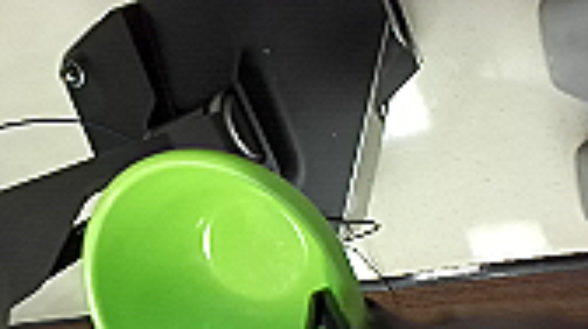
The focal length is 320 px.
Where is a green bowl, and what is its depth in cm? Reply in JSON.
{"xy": [222, 250], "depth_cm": 18.0}
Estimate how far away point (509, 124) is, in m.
0.677
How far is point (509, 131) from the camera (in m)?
0.681
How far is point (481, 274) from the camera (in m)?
0.782
